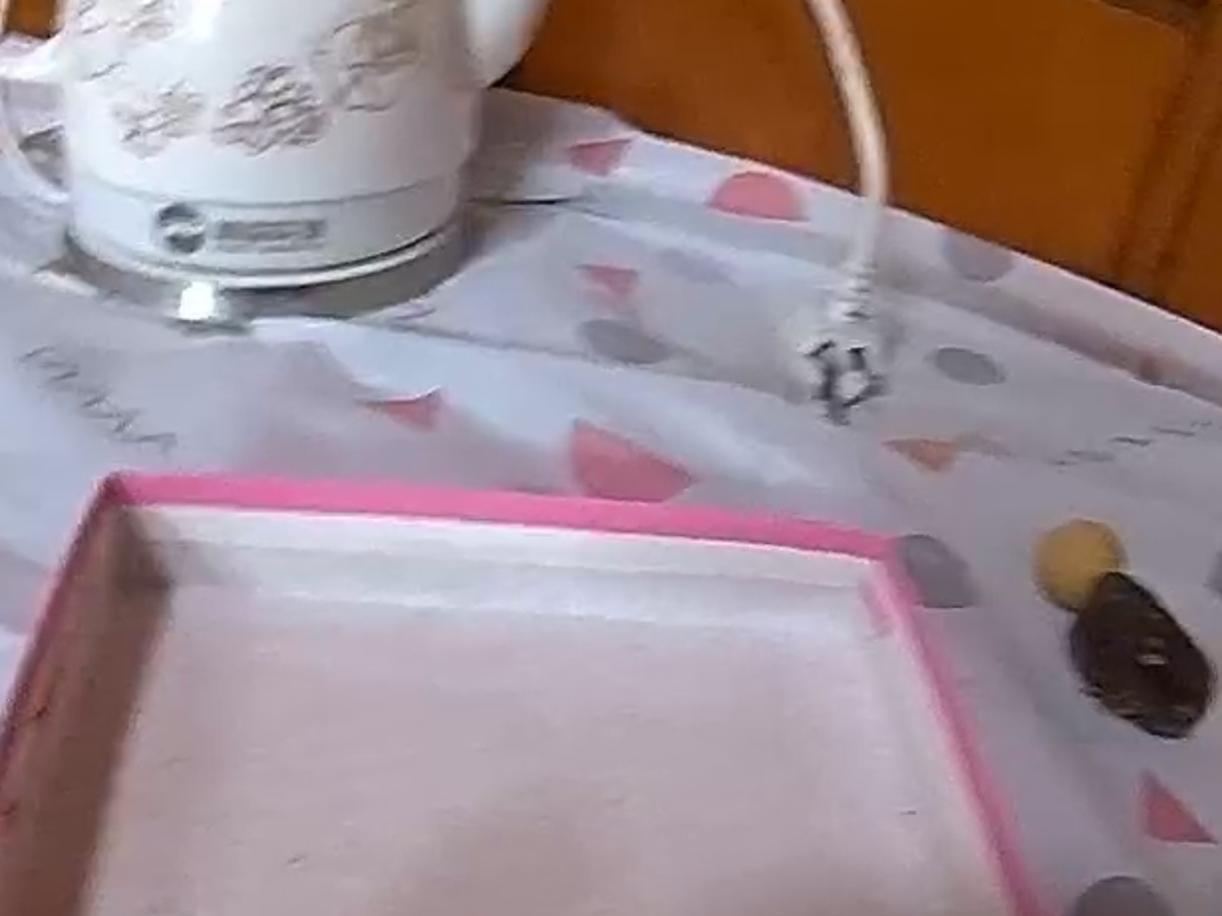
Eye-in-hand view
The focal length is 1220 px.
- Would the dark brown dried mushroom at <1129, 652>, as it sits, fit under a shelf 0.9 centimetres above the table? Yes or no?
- No.
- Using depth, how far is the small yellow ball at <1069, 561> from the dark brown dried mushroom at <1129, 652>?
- 4.6 centimetres.
